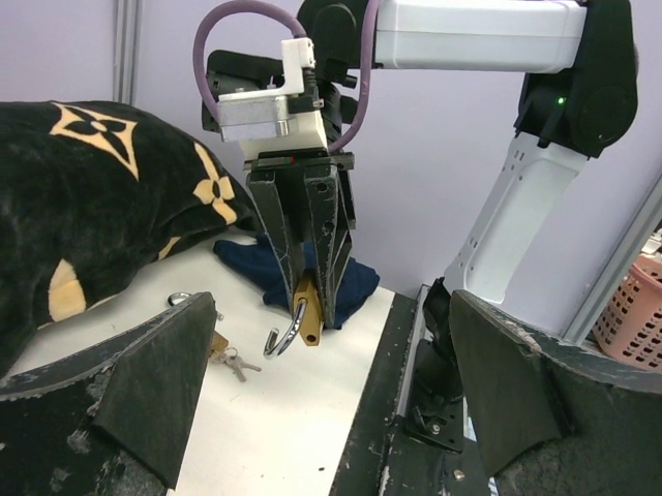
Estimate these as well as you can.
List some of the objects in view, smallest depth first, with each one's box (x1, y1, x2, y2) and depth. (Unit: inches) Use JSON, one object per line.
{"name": "silver key", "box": [224, 355, 262, 382], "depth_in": 19.2}
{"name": "pink plastic basket", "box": [593, 255, 662, 372], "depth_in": 28.3}

